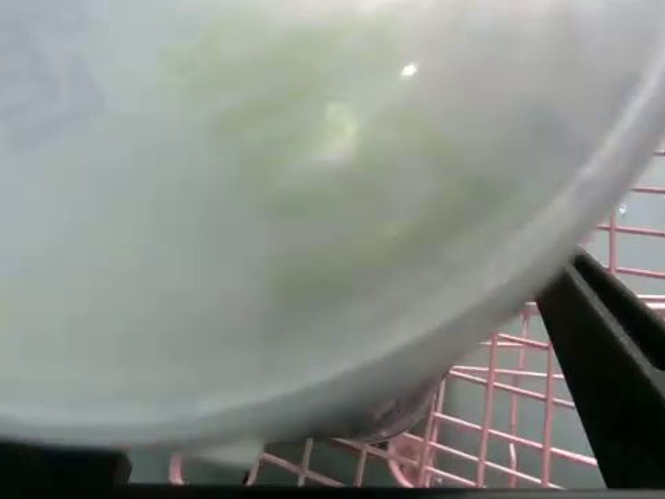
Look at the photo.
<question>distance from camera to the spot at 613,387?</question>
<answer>8.7 cm.</answer>
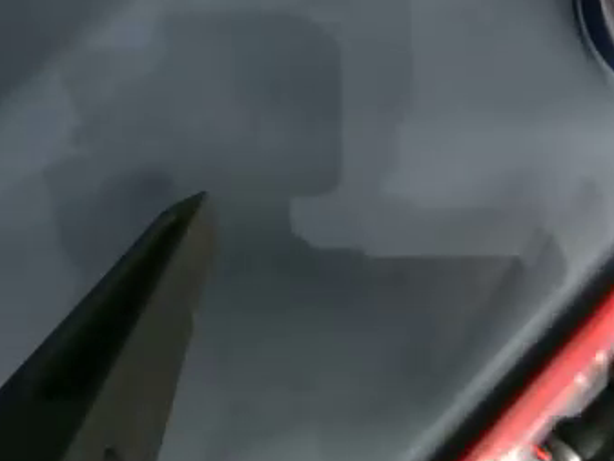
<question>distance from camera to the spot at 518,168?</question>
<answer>16.1 cm.</answer>
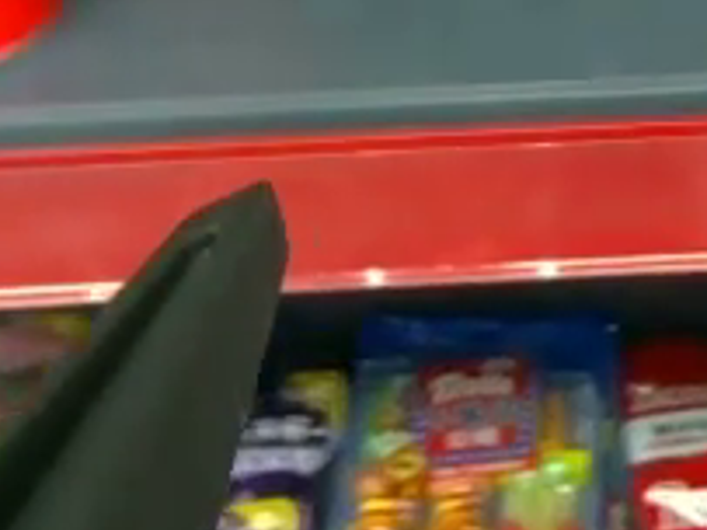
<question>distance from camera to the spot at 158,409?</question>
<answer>10.1 cm.</answer>
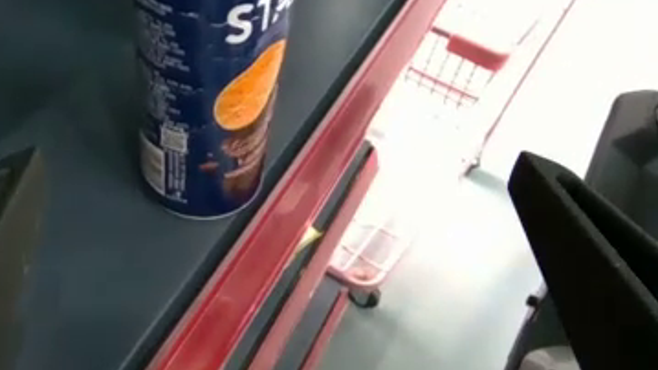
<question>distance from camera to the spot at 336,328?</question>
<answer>137.0 cm.</answer>
